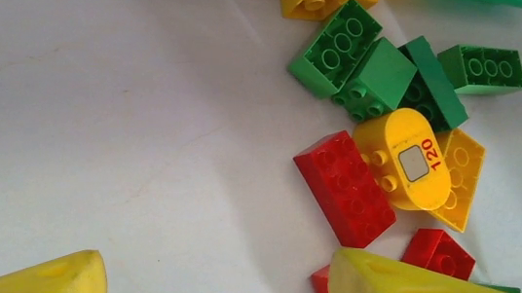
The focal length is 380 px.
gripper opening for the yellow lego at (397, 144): 4.5 centimeters
